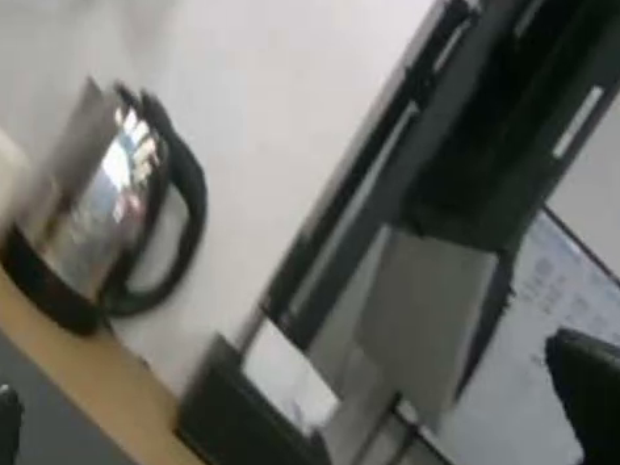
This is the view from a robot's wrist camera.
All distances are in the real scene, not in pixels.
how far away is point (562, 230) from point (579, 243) That's roughly 8.6 cm.
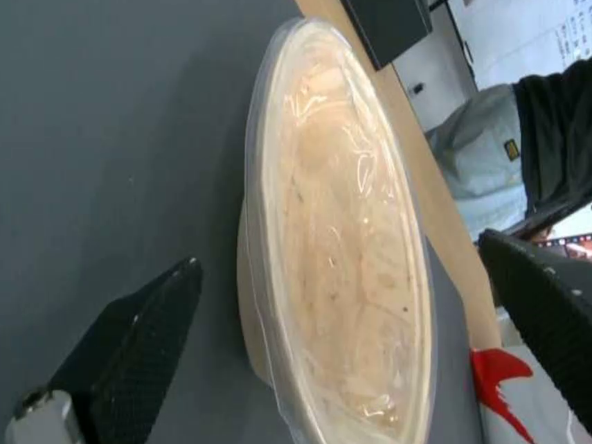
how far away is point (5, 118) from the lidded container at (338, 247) That's roughly 17.0 cm.
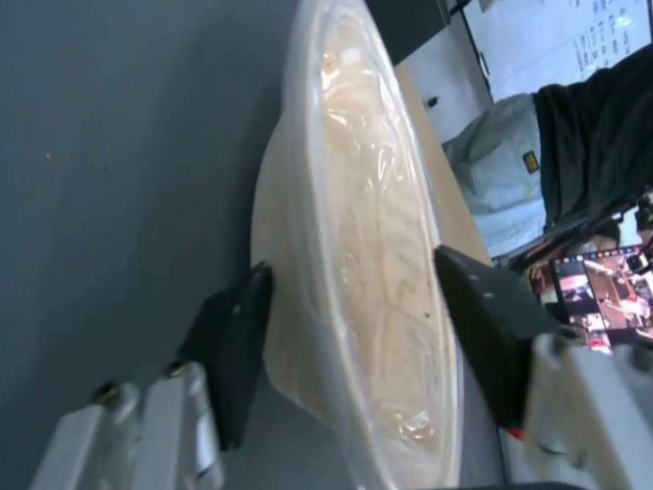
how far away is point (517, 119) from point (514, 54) That's roughly 172.4 cm.
